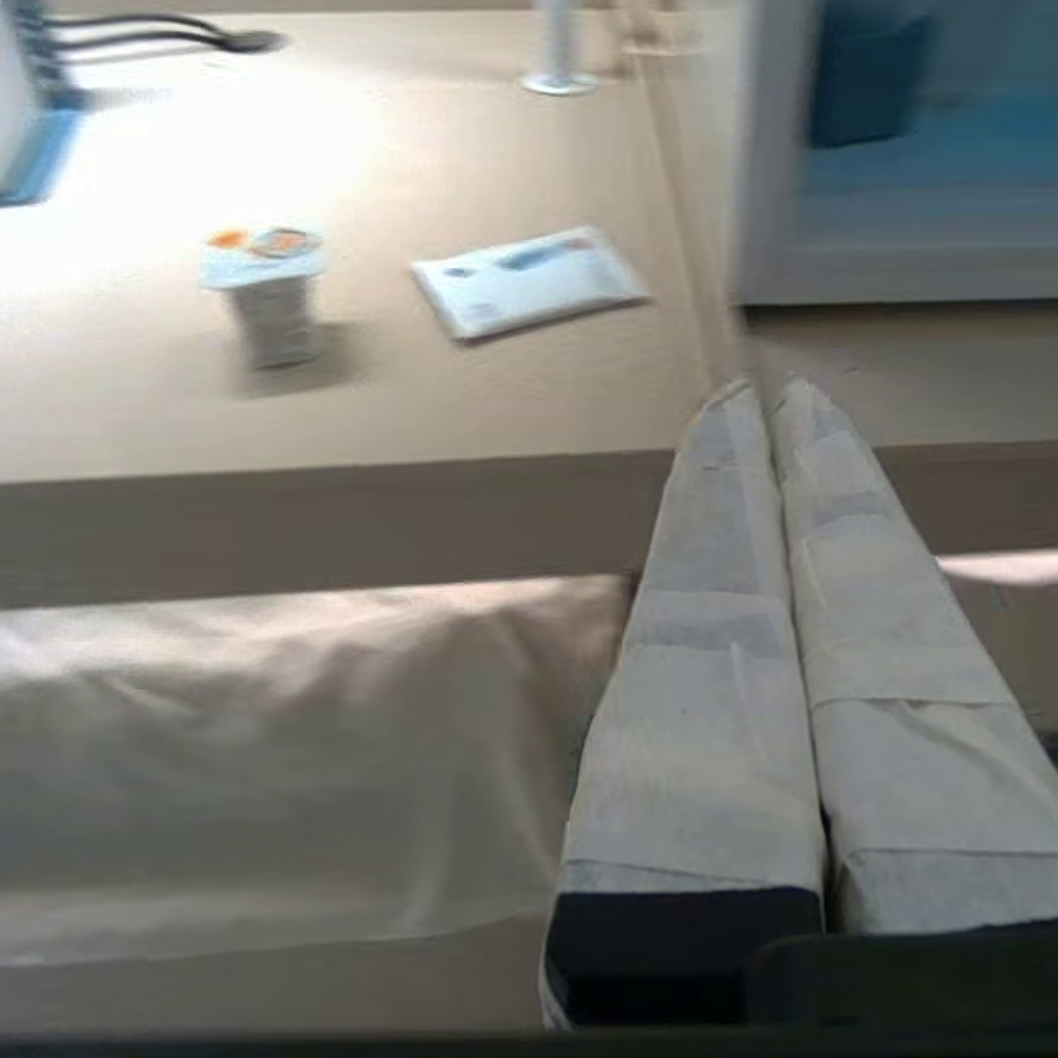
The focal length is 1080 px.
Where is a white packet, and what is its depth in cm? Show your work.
Location: (547, 278)
Edge pixels: (431, 304), (626, 262)
Span in the image = √((626 − 431)² + (304 − 262)²) = 199 px
Real span ≈ 12.9 cm
Depth = focal length × real span / span in the image = 1080 × 12.9 / 199 = 70.0 cm
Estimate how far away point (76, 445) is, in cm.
55.8
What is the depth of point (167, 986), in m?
0.913
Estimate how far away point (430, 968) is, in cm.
94.1
